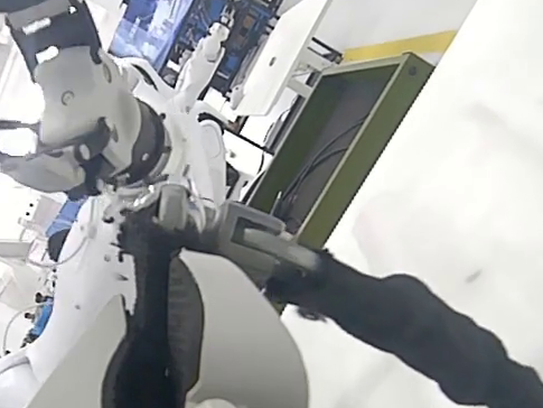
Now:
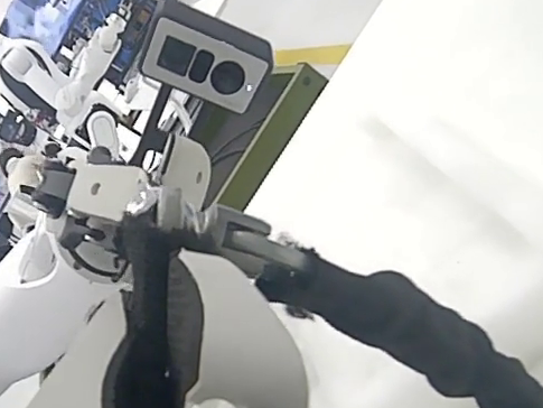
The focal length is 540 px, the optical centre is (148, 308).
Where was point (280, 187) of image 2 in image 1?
[383, 183]
